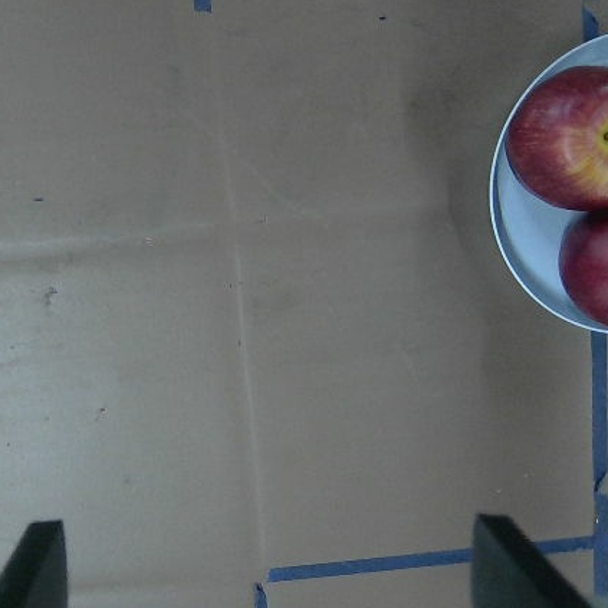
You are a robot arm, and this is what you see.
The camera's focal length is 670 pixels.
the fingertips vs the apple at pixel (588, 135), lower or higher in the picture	lower
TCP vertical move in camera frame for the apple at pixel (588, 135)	up
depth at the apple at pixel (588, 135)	34.9 cm
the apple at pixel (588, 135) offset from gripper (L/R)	18.2 cm right
